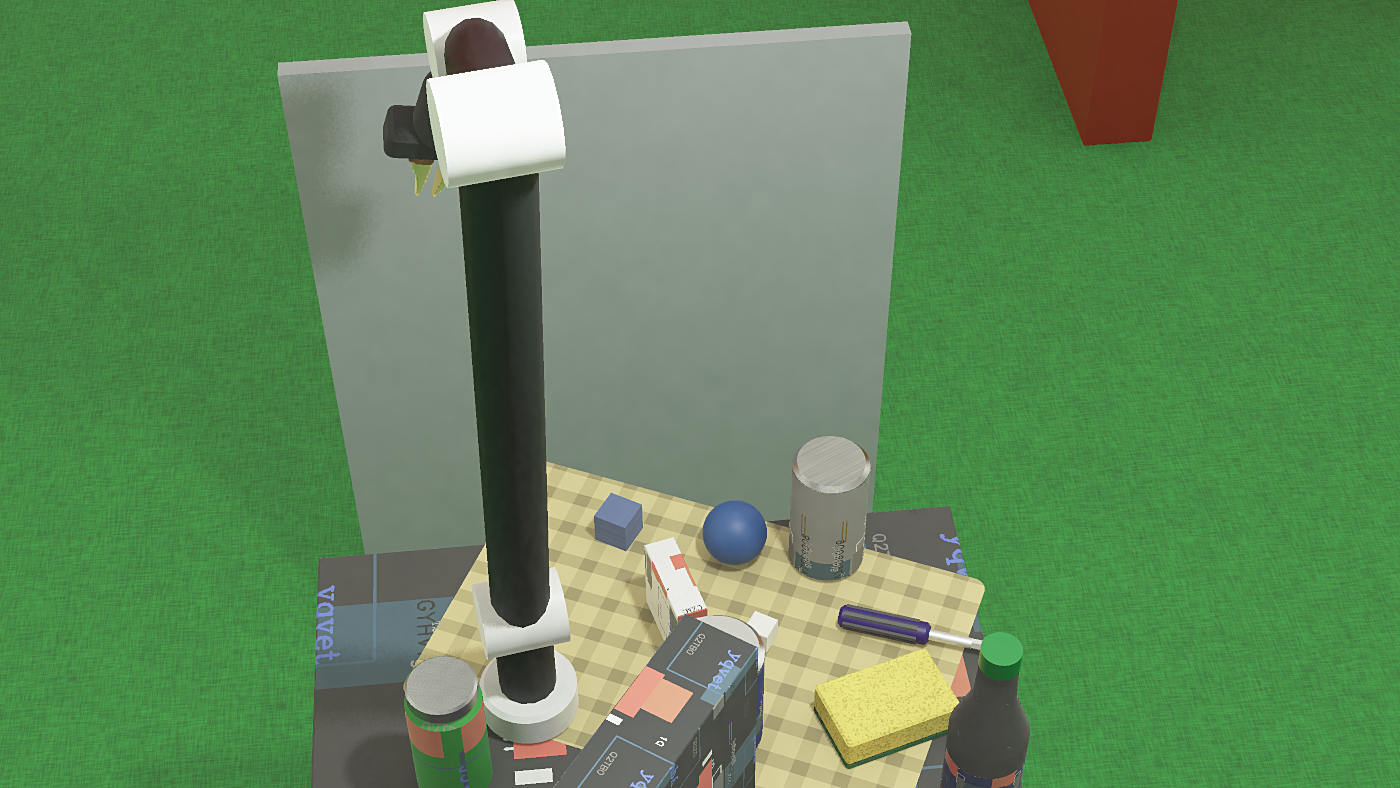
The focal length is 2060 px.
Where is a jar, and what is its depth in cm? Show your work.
Pixel: (447, 725)
Edge pixels: (408, 729), (485, 719)
Apparent span = sqrt((485 - 408)^2 + (729 - 719)^2) = 78 px
Actual span ≈ 5.9 cm
Distance = focal length * actual span / apparent span = 2060 * 5.9 / 78 = 155.8 cm
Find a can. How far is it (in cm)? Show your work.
Pixel: (828, 507)
Edge pixels: (790, 506), (866, 510)
Apparent span = sqrt((866 - 790)^2 + (510 - 506)^2) = 76 px
Actual span ≈ 6.4 cm
Distance = focal length * actual span / apparent span = 2060 * 6.4 / 76 = 173.5 cm
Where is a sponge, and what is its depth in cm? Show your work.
Pixel: (885, 708)
Edge pixels: (825, 730), (948, 685)
Apparent span = sqrt((948 - 825)^2 + (730 - 685)^2) = 131 px
Actual span ≈ 10.8 cm
Distance = focal length * actual span / apparent span = 2060 * 10.8 / 131 = 169.8 cm
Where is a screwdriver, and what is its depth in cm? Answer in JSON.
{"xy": [898, 627], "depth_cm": 173.7}
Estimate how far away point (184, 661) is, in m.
2.492
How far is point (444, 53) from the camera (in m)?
1.481
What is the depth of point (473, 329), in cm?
128.4
